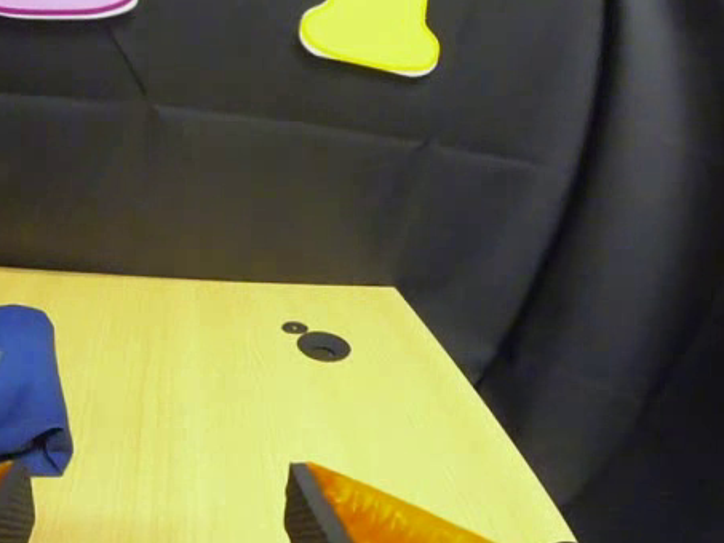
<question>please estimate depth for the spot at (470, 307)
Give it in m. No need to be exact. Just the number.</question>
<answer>0.71</answer>
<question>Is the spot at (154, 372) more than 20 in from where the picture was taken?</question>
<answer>no</answer>
